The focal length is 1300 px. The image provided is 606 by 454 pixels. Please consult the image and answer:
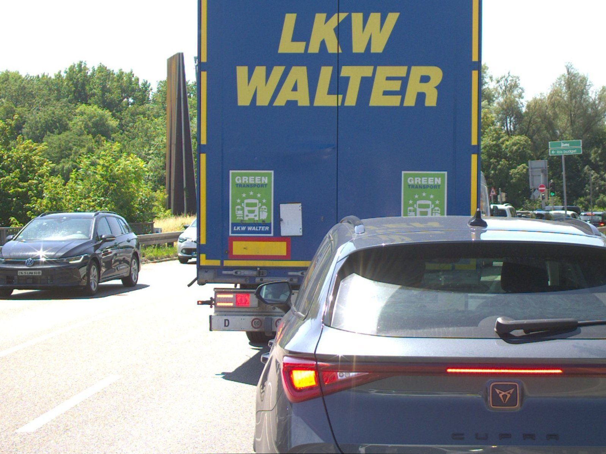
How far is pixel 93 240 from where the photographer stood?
23.0 meters

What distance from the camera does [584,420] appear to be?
427 centimetres

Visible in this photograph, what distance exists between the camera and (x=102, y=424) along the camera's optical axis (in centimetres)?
906

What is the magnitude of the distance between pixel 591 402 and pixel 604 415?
69 mm

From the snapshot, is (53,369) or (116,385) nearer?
(116,385)

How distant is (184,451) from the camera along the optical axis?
8186 mm

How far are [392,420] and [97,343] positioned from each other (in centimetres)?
1059

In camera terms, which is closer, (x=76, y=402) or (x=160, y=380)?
(x=76, y=402)

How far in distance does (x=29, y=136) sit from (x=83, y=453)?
130ft

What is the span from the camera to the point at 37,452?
8.02 meters

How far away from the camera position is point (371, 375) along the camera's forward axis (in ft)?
13.8

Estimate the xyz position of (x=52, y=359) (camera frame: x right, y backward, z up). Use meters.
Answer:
(-2.50, -12.95, -1.32)

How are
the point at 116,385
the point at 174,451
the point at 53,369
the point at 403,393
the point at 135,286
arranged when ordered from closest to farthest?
the point at 403,393 < the point at 174,451 < the point at 116,385 < the point at 53,369 < the point at 135,286

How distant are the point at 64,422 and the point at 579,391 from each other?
18.3 feet

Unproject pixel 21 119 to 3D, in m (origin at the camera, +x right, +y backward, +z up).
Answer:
(-10.46, -48.22, 3.96)

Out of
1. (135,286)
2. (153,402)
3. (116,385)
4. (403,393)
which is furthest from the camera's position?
(135,286)

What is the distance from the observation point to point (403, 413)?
4238 mm

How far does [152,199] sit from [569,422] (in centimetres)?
4205

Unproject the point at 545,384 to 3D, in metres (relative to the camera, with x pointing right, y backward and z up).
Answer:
(0.78, -4.18, -0.51)

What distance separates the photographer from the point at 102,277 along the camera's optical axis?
2255 cm

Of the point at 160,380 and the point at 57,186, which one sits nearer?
the point at 160,380

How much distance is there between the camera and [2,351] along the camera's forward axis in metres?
13.6

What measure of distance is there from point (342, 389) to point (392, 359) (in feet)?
0.63
